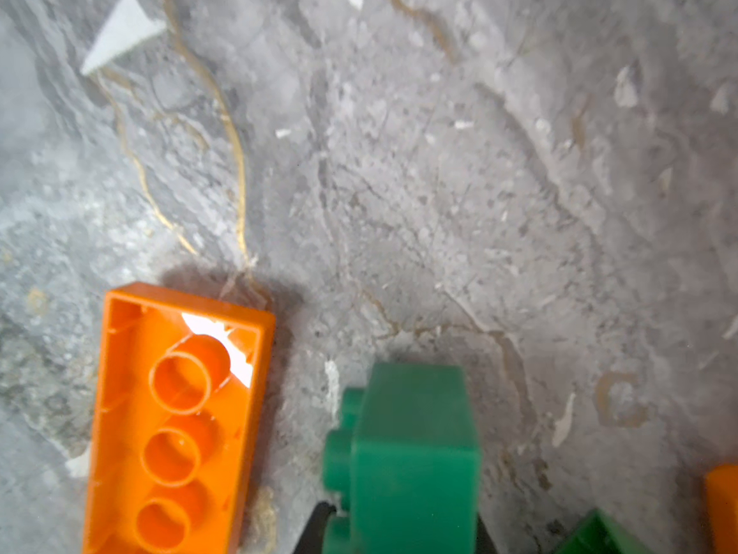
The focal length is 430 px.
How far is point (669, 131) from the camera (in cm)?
8.9
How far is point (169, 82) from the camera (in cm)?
9.0
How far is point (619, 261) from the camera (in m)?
0.09
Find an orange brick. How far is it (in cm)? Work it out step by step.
Pixel: (184, 346)
Edge pixels: (93, 433), (251, 460)
Span in pixels = sqrt((251 - 93)^2 + (460 - 433)^2) = 160 px
Physical span ≈ 3.3 cm
Depth = focal length * physical span / span in pixels = 430 * 3.3 / 160 = 8.9 cm
